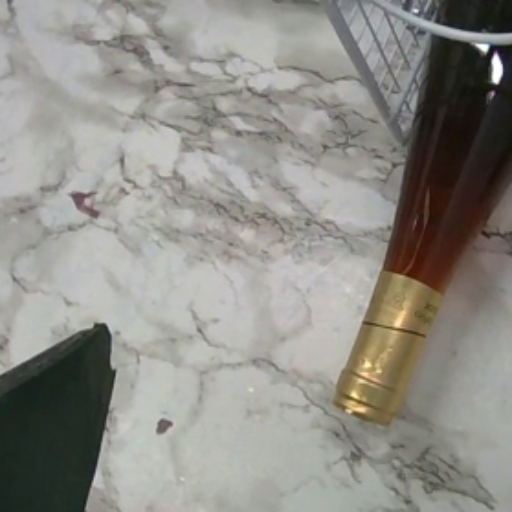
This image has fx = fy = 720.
Query: will need to grip the gold cap at pixel (402,309), how wide is it
Report lengths in millimeters. Reply in plain English.
Result: 27 millimetres
Query: Check the length of the gold cap at pixel (402,309). Report lengths in millimeters. Reply in plain English.
Result: I make the gold cap at pixel (402,309) about 62 millimetres.
